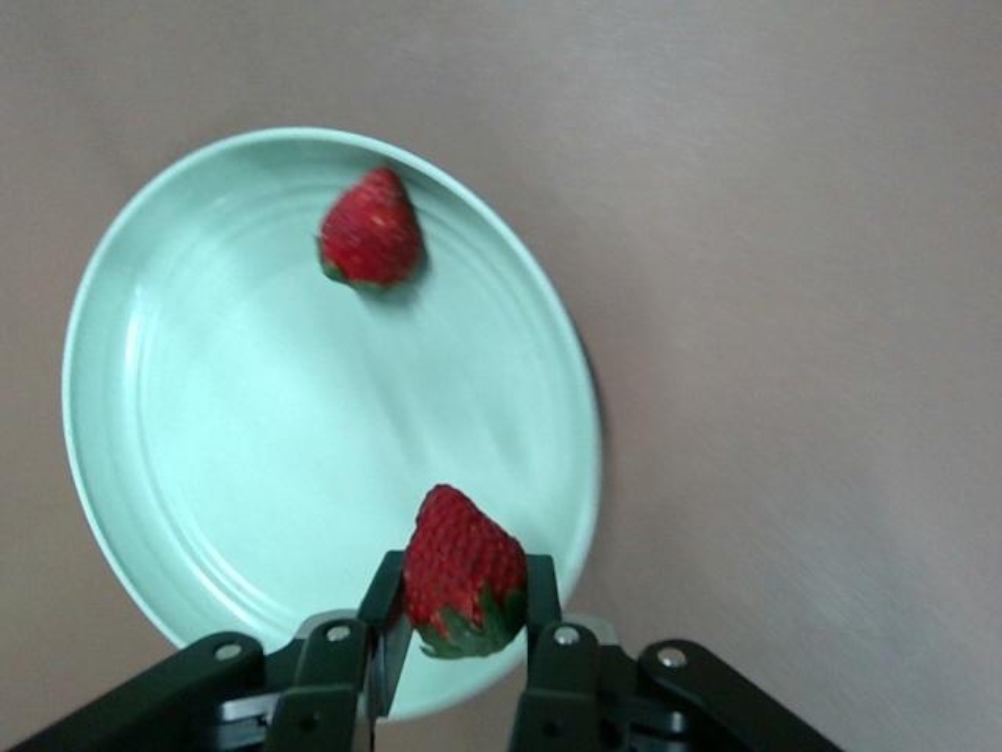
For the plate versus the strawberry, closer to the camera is the strawberry.
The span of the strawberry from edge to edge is 29 mm.
